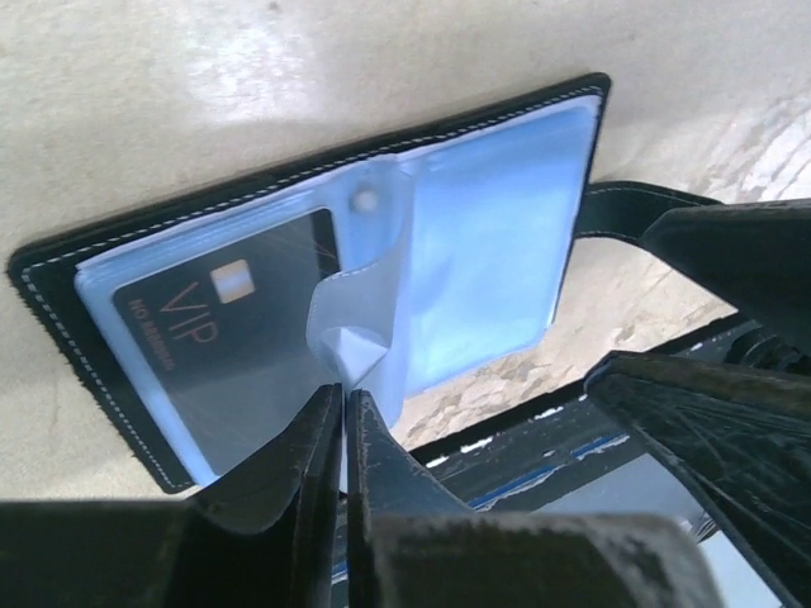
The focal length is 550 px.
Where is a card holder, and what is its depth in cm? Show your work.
Location: (439, 203)
Opposite edges: (78, 376), (574, 220)
Span in pixels = √((574 − 78)² + (376 − 220)²) = 520 px
True span ≈ 15.0 cm
Depth = focal length × true span / span in pixels = 550 × 15.0 / 520 = 15.9 cm
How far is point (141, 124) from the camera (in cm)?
10.7
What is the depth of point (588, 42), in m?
0.146
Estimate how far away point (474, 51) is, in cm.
13.2
